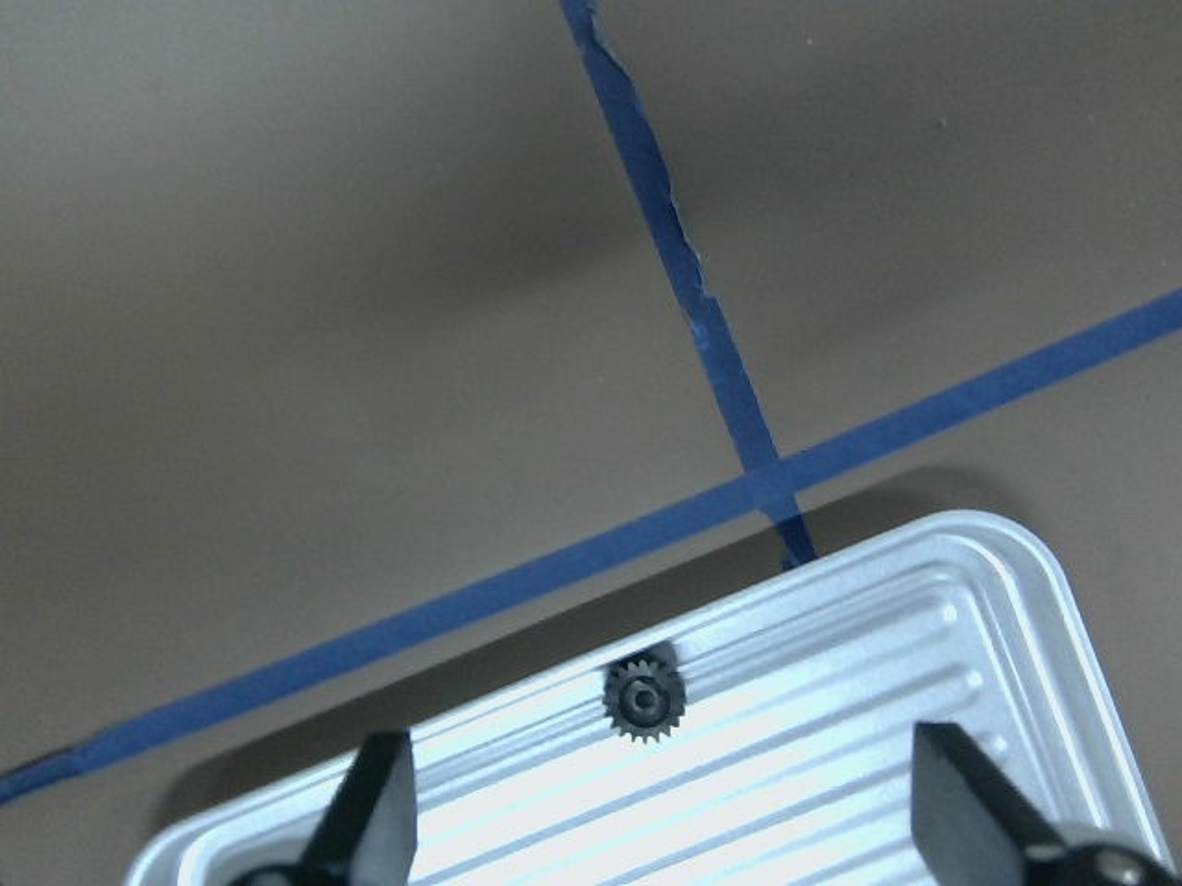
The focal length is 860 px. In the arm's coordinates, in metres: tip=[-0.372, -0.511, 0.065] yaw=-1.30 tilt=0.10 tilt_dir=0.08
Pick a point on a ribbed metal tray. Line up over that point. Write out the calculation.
Ribbed metal tray: pixel (946, 619)
Going straight down, the gripper lands at: (637, 664)
Offset right in the image ≈ 0.082 m
Offset up in the image ≈ 0.008 m
Image right, in the arm's axes = (cos(yaw), sin(yaw)) = (cos(-1.30), sin(-1.30)) = (0.267, -0.964)
Image up, in the arm's axes = (-sin(yaw), cos(yaw)) = (0.964, 0.267)
Move = offset right × image right + offset up × image up = 0.082 × (0.267, -0.964) + 0.008 × (0.964, 0.267) = (0.030, -0.077) m
New position = tip + move = (-0.372, -0.511) + (0.030, -0.077) = (-0.342, -0.588) m
Distance to move = √(0.030² + (-0.077)²) = 0.083 m
Lined up to begin with (within 0.02 m)? 0.083 ≥ 0.02, so no
